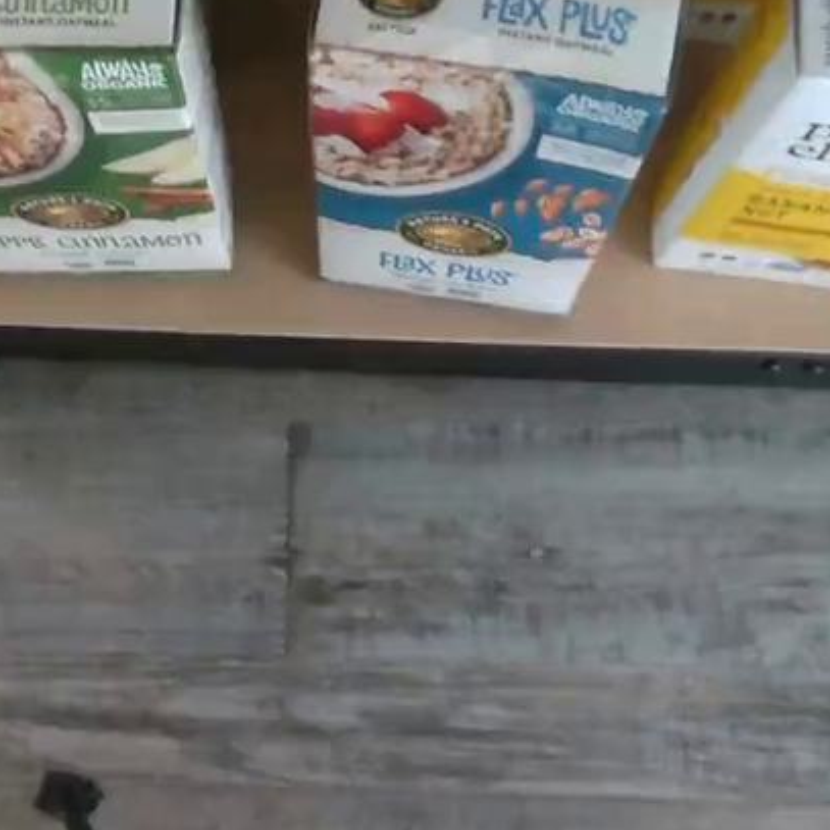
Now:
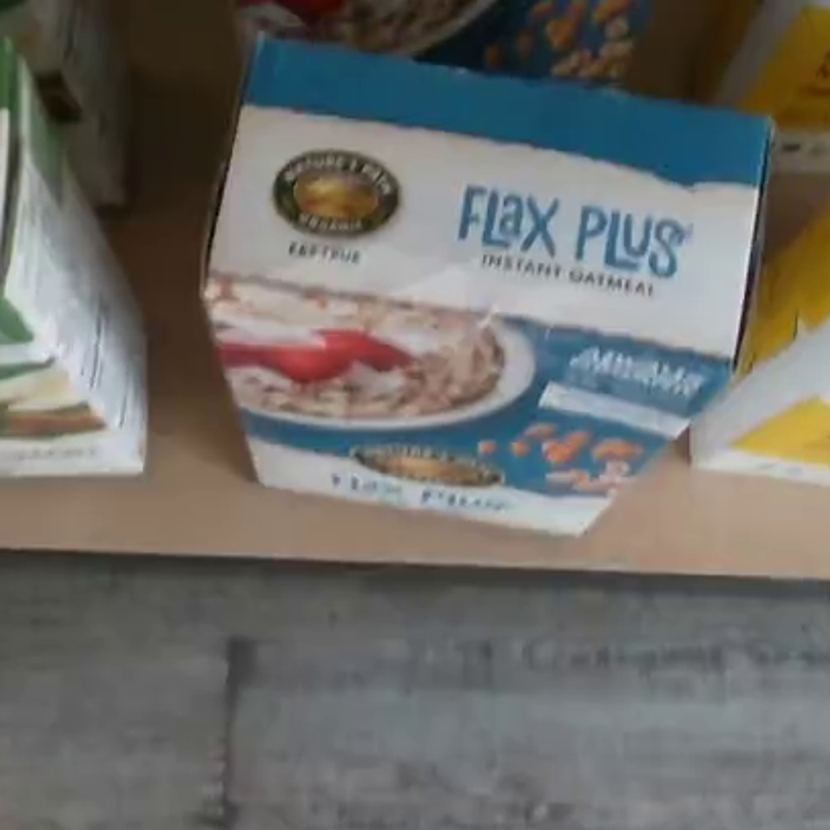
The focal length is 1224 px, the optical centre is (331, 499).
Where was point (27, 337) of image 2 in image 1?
[183, 103]
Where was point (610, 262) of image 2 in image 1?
[583, 33]
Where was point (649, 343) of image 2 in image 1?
[610, 87]
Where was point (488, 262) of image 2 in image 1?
[502, 33]
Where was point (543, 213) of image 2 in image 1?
[538, 2]
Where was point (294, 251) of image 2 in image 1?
[372, 28]
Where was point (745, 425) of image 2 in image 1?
[688, 208]
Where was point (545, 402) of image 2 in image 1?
[540, 155]
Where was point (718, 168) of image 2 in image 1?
out of view
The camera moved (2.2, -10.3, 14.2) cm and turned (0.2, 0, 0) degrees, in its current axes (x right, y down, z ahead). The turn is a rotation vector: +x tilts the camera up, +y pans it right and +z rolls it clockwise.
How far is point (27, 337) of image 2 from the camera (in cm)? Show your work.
Match in image 1: (183, 103)
Lens distortion: small
With the camera's turn undone = (183, 103) rotated by (-0.2, 0, 0) degrees = (183, 108)
Parallax in y = 108 - 337 = -229 px
Pixels from centre = 108 - 499 = -391 px
Depth = (focal length · move down - pixels from centre · move ahead) / parallax = (1224 · (-10.3) - (-391) · 14.2) / (-229) = (-12607.2 - (-5552.2)) / (-229) = -7055 / (-229) = 30.8 cm
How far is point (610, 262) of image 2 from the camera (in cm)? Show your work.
Match in image 1: (583, 33)
Lens distortion: small
With the camera's turn undone = (583, 33) rotated by (-0.2, 0, 0) degrees = (583, 38)
Parallax in y = 38 - 262 = -224 px
Pixels from centre = 38 - 499 = -461 px
Depth = (focal length · move down - pixels from centre · move ahead) / parallax = (1224 · (-10.3) - (-461) · 14.2) / (-224) = (-12607.2 - (-6546.2)) / (-224) = -6061 / (-224) = 27.1 cm
